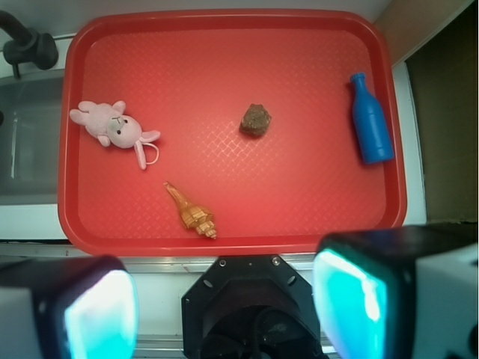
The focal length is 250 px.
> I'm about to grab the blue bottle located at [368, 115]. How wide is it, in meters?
0.033
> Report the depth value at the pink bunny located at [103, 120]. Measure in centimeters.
26.9
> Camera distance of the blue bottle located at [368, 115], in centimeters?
28.2
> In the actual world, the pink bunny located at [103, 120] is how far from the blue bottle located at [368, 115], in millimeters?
303
